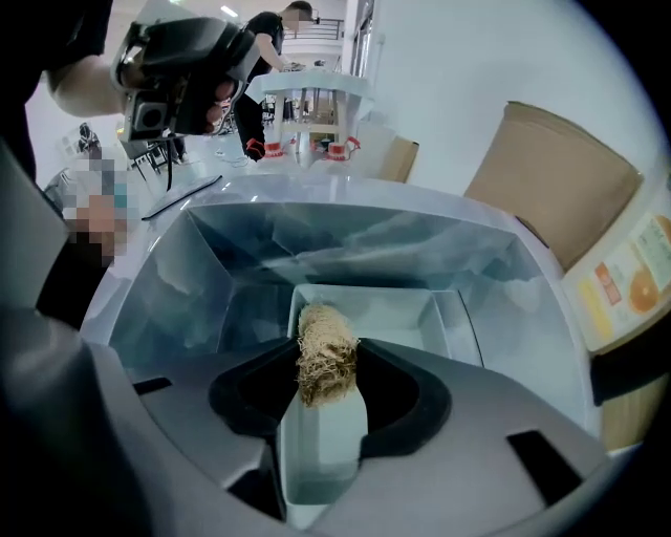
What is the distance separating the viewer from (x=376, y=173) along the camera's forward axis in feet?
2.671

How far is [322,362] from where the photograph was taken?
0.078 m

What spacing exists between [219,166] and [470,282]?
310.2 centimetres

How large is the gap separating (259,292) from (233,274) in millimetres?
38

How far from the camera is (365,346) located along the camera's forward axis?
8.1cm

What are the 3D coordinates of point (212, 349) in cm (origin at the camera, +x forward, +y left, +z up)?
(12.6, 12.5, -8.8)

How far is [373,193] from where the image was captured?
0.116 m

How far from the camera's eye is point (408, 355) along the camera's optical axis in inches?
2.59

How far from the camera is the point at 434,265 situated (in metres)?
0.164

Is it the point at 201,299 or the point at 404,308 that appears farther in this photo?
the point at 404,308

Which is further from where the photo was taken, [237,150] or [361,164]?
[237,150]

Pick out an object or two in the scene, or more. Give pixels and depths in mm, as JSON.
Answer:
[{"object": "scrubber", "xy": [326, 352], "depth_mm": 81}]

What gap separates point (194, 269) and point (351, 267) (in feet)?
0.483

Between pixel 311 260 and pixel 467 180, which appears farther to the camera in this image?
pixel 467 180

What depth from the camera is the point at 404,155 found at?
593mm

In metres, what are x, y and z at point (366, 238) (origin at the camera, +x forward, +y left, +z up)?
(0.129, -0.027, 0.021)

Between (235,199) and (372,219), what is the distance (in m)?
0.102

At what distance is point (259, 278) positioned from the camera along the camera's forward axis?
0.570ft
